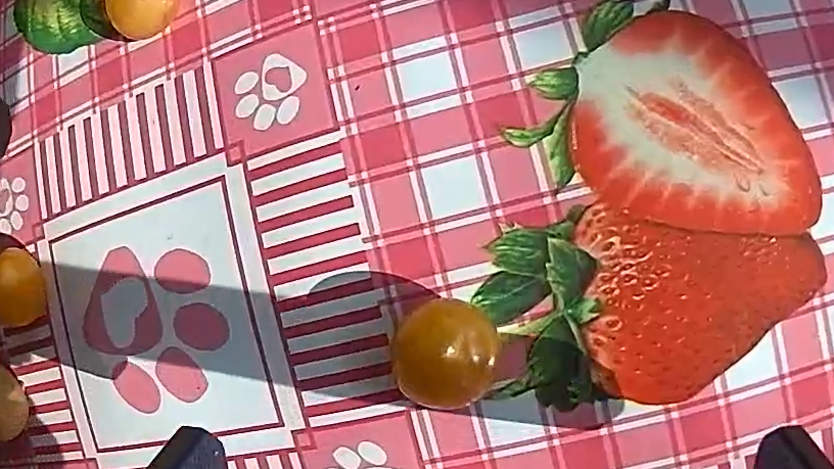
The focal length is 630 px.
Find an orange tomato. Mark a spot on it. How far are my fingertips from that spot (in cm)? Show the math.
Where the fingertips would meet: at (492, 427), depth ≈ 12.9 cm
Orange tomato: at (443, 352), depth ≈ 12.2 cm
Forward = object depth - fingertip depth = 12.2 - 12.9 = -0.7 cm
Right of the fingertips ≈ -1.0 cm
Down from the fingertips ≈ -1.7 cm
Distance = √(forward² + right² + down²) = √((-0.7)² + (-1.0)² + (-1.7)²) = 2.1 cm
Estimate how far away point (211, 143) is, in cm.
14.7
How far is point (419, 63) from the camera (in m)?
0.140
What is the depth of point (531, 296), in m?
0.138
